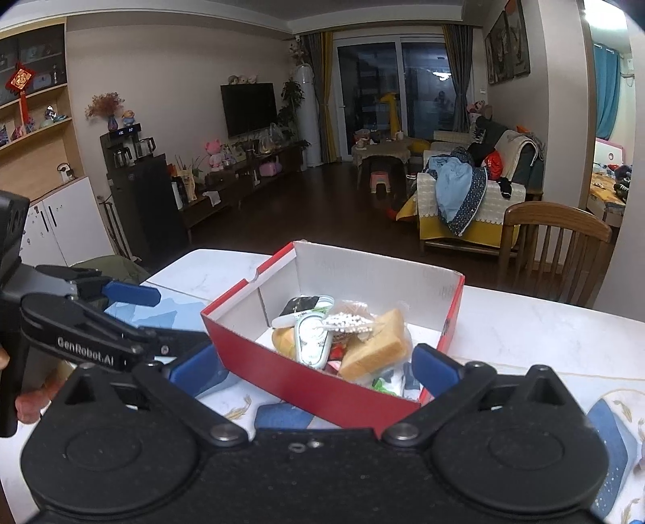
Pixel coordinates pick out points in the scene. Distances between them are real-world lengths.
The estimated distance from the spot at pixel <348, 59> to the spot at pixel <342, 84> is 0.45 m.
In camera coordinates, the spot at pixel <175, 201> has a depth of 2.40 m.
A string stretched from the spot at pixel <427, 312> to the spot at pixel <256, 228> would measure 2.52 m.
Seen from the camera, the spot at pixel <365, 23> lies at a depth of 3.14 m.
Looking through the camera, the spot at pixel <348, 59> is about 3.84 m away.
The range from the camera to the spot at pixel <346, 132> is 4.58 m.
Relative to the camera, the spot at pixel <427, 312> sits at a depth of 0.41 m.
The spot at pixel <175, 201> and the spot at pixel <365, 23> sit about 3.61 m from each other.
